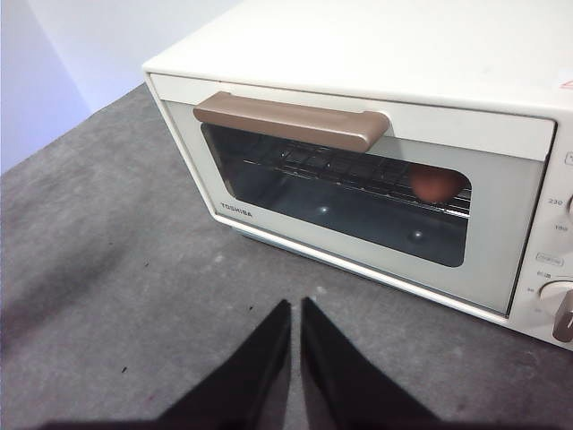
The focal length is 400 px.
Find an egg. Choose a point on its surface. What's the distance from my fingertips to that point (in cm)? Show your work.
Where the fingertips would meet: pixel (296, 310), depth ≈ 12.3 cm
Egg: pixel (434, 184), depth ≈ 25.2 cm
Ahead = object depth − fingertip depth = 25.2 − 12.3 = 12.9 cm
Right of the fingertips ≈ 8.7 cm
Down from the fingertips ≈ -4.8 cm
Straight-line distance = √(ahead² + right² + down²) = √(12.9² + 8.7² + (-4.8)²) = 16.3 cm
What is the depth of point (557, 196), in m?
0.20
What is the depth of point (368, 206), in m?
0.40
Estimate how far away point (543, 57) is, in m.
0.21
